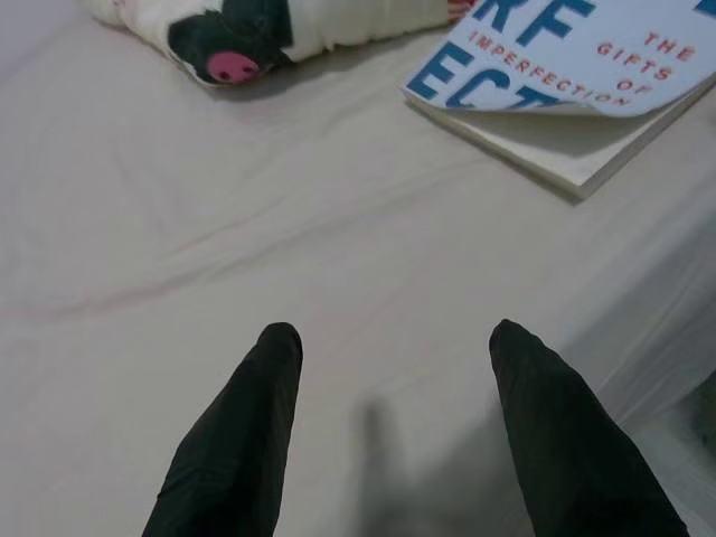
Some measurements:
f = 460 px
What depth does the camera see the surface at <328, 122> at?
Looks like 331 millimetres.

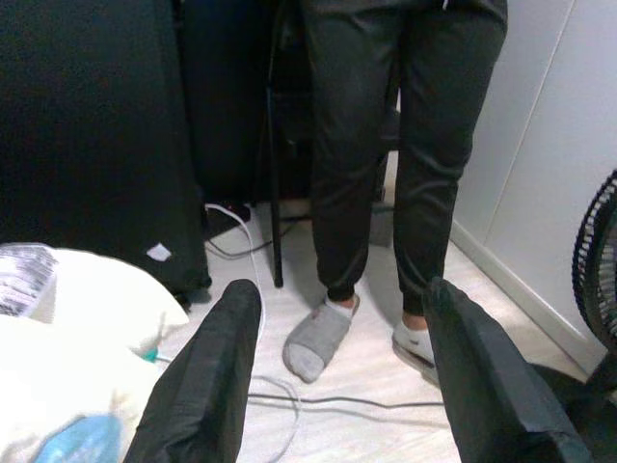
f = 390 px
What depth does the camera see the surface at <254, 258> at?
Looks like 1165 millimetres.

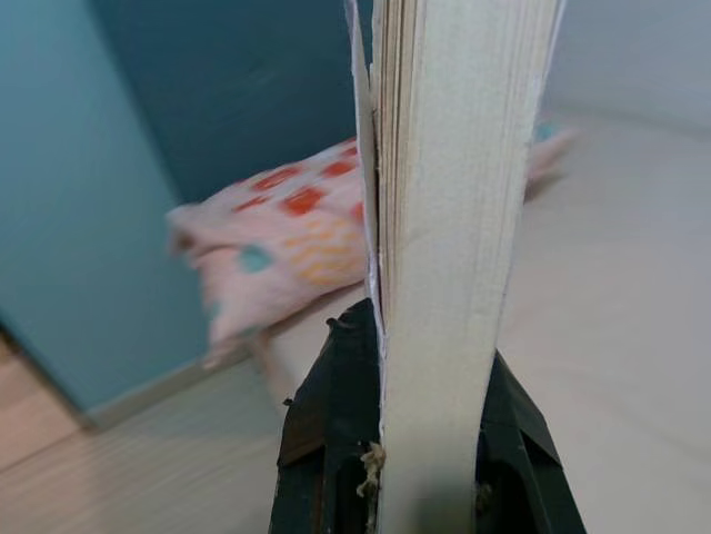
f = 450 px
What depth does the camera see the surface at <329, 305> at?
Looks like 666 millimetres.

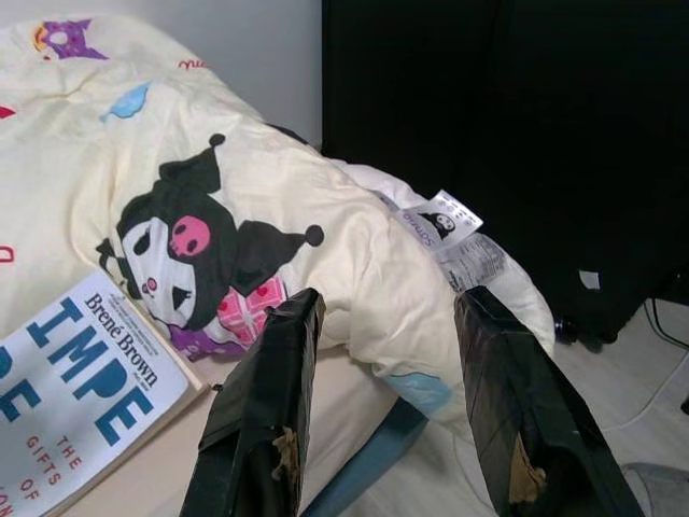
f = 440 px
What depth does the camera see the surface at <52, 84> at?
Looks like 693 millimetres.

